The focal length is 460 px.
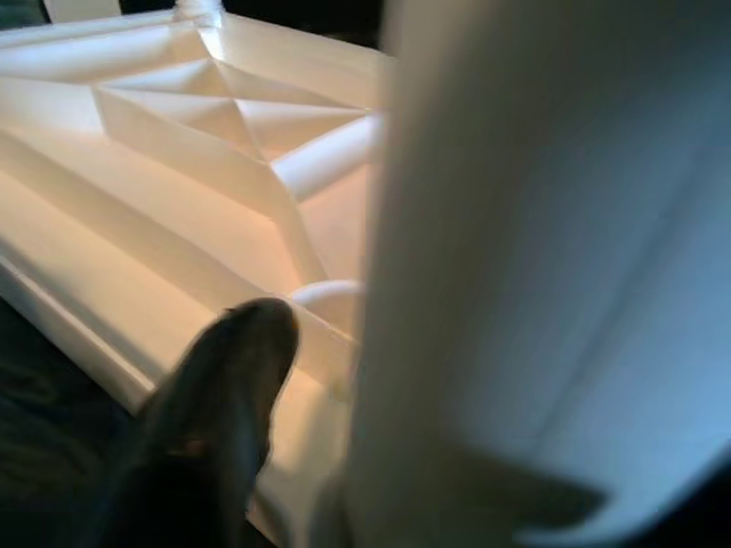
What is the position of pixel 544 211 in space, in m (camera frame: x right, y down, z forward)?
(0.026, -0.008, 0.065)

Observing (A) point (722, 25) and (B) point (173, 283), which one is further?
(B) point (173, 283)

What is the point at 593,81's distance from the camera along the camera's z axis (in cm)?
4.3

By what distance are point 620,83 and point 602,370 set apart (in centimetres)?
5.7

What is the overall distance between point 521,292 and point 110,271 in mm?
161

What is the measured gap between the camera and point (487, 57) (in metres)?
0.05

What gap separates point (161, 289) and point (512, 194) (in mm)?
156

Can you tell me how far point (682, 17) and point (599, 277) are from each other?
0.05m

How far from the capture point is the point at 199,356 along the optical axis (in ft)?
0.25

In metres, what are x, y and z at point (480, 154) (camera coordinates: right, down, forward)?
(0.012, -0.012, 0.049)

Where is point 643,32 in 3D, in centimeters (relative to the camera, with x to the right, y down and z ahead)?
(2.4, -2.1, 4.0)

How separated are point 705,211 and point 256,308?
0.08m

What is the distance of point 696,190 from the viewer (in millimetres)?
73

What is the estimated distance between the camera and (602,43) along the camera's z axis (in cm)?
4.0

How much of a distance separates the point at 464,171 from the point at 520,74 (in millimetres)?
11

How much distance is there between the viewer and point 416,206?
0.05 meters

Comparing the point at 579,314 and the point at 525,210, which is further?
the point at 579,314

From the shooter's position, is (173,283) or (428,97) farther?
(173,283)

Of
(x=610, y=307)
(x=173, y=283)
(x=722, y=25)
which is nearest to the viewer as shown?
(x=722, y=25)

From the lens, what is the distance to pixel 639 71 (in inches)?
1.64

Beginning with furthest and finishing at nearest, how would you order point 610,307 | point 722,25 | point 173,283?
point 173,283 → point 610,307 → point 722,25

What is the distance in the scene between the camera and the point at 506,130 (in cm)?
4.7

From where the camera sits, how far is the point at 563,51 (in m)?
0.04
